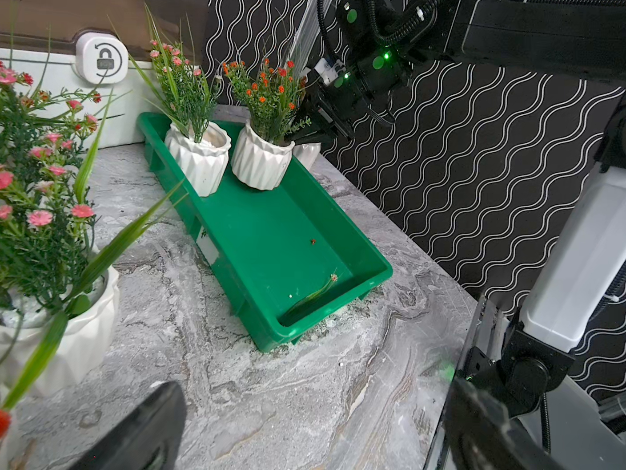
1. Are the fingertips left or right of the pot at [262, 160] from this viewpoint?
right
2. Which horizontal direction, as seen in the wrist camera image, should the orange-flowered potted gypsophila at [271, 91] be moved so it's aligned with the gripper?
right
